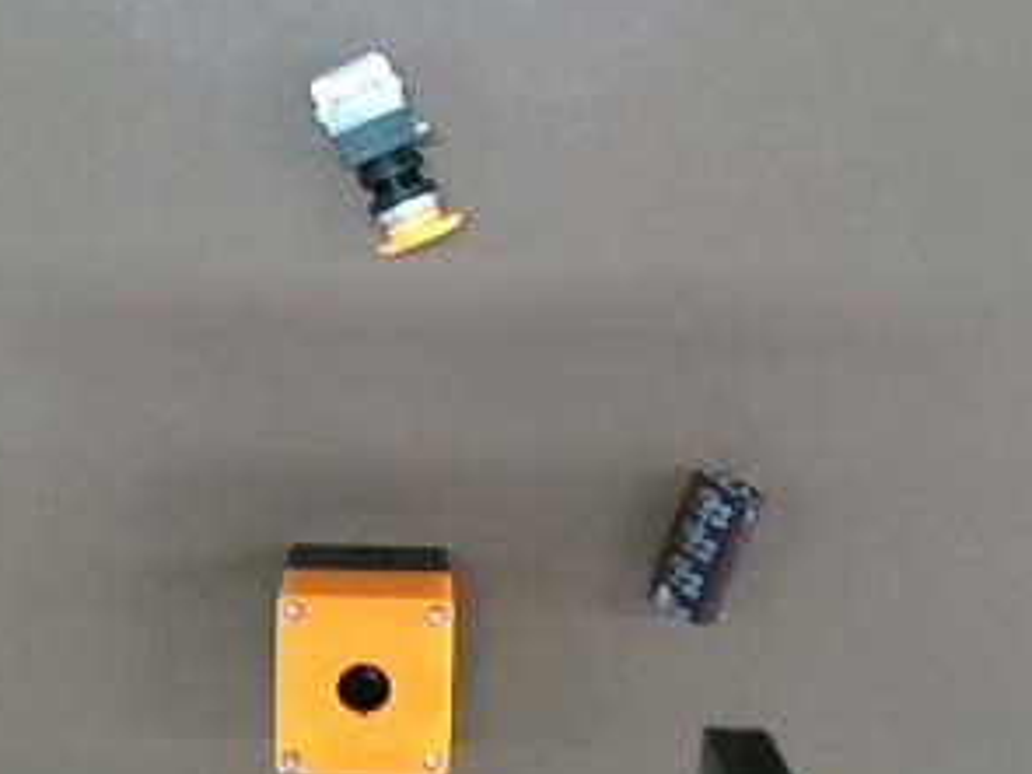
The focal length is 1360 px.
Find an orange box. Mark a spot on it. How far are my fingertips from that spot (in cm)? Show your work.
Where the fingertips would meet: at (315, 761), depth ≈ 16.4 cm
Orange box: at (369, 614), depth ≈ 54.7 cm
Ahead = object depth - fingertip depth = 54.7 - 16.4 = 38.3 cm
Right of the fingertips ≈ -0.3 cm
Down from the fingertips ≈ 8.0 cm
Total distance = sqrt(ahead^2 + right^2 + down^2) = sqrt(38.3^2 + (-0.3)^2 + 8.0^2) = 39.1 cm
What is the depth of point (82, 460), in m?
0.599
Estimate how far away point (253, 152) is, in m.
0.579
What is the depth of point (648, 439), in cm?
59.8
